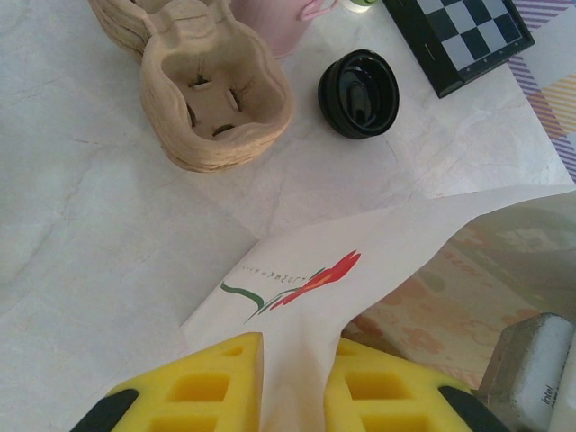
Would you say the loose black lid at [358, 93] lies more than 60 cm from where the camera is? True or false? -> False.
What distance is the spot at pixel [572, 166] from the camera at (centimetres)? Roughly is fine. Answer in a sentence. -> The spot at pixel [572, 166] appears at a camera distance of 60 cm.
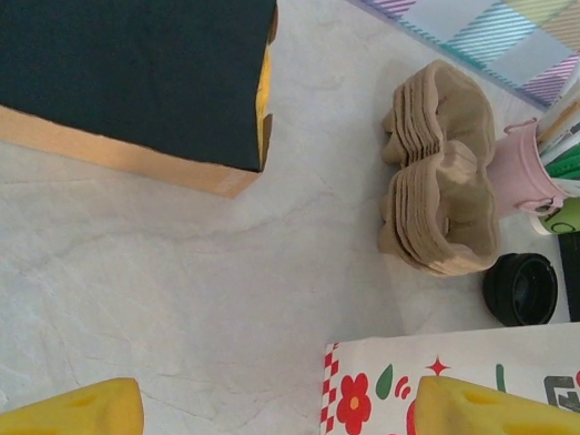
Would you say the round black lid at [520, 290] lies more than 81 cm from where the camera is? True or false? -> False.
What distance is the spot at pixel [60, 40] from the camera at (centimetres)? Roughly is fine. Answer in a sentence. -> The spot at pixel [60, 40] appears at a camera distance of 31 cm.
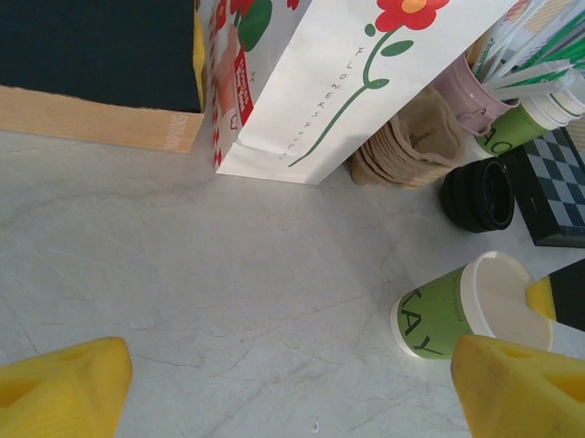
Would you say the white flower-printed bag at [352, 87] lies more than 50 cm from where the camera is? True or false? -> False.
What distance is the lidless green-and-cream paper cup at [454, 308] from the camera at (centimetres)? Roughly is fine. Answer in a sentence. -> The lidless green-and-cream paper cup at [454, 308] appears at a camera distance of 28 cm.
